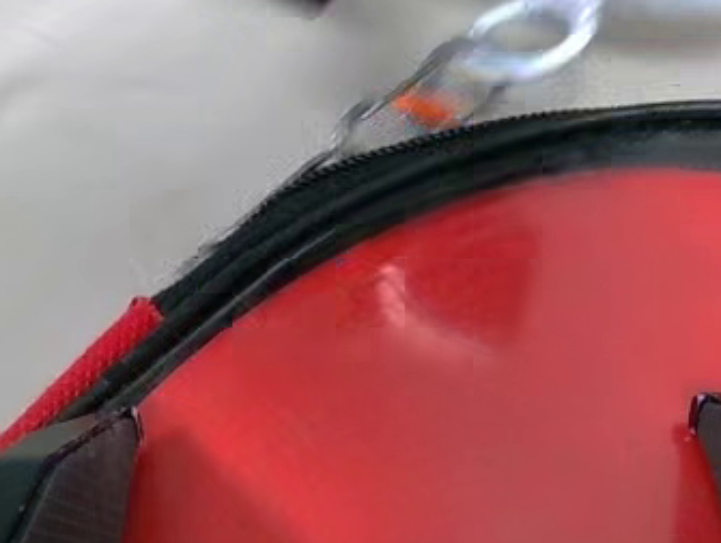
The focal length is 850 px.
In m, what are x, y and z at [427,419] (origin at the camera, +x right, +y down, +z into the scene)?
(0.009, 0.019, 0.107)

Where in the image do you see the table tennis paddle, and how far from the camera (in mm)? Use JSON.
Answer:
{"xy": [463, 492], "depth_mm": 101}

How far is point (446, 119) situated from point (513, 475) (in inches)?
2.72

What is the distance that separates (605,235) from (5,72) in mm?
128

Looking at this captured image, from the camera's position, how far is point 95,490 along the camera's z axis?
3.27 inches

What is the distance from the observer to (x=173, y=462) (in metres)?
0.102

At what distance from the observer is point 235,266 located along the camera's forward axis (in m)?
0.119

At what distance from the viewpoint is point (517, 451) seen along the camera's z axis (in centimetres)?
10.4

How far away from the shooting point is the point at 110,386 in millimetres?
109

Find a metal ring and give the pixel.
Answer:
[519,39]

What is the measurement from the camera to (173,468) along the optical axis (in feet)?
0.334

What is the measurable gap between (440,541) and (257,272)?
45 mm

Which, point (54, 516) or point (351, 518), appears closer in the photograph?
point (54, 516)

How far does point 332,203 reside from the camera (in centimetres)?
12.5

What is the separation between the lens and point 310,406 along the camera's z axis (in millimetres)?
107

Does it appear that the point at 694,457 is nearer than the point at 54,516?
No

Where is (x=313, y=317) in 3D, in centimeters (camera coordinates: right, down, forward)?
(-0.6, 0.6, 11.5)

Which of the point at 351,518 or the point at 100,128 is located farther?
the point at 100,128

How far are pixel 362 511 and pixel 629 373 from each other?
0.130ft
